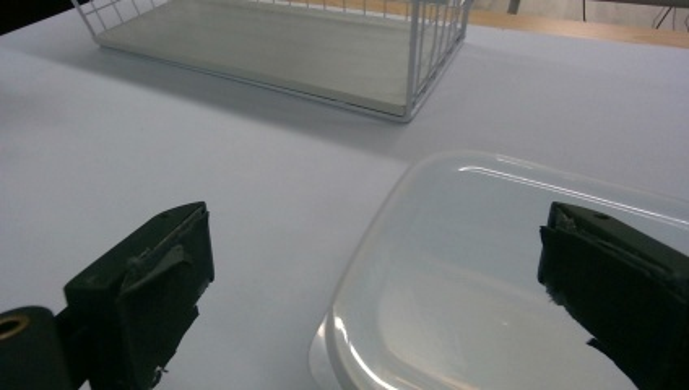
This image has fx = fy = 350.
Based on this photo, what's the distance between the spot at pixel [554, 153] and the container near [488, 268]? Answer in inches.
4.3 inches.
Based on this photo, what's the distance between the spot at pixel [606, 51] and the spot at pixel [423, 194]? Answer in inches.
10.0 inches.
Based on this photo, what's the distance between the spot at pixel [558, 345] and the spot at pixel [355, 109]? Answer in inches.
8.3 inches.
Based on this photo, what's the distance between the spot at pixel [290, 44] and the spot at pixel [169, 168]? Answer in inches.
6.9 inches.
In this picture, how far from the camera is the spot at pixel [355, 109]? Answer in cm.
29.1 centimetres.
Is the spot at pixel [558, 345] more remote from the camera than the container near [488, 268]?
No.
